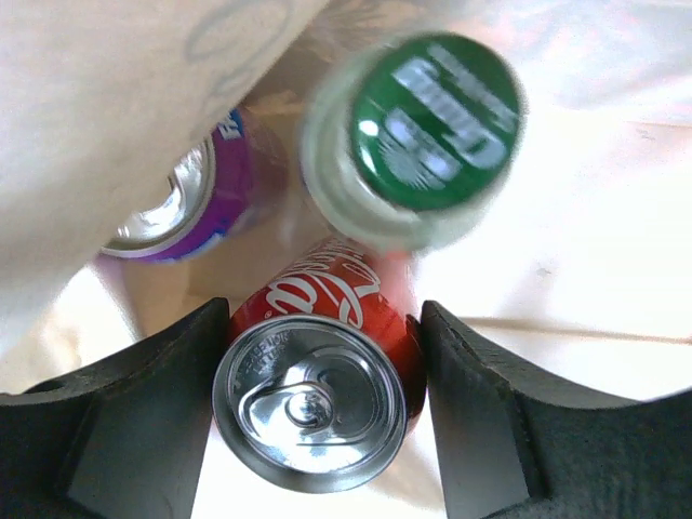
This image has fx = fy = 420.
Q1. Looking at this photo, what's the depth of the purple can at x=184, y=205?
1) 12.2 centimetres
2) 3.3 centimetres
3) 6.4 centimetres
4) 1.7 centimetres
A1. 1

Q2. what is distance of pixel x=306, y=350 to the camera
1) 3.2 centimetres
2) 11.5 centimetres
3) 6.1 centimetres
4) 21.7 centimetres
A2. 2

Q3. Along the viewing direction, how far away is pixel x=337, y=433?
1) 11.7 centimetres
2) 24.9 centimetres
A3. 1

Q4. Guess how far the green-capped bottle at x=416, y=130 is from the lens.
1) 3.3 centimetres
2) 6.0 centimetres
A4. 2

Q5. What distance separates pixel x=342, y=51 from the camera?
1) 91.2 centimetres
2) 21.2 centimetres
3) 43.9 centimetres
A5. 2

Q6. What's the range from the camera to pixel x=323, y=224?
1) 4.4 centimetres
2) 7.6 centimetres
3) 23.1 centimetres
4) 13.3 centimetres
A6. 3

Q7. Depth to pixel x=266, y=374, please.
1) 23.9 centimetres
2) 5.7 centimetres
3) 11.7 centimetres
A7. 3

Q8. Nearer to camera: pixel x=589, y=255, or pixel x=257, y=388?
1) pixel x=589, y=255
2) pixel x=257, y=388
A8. 2

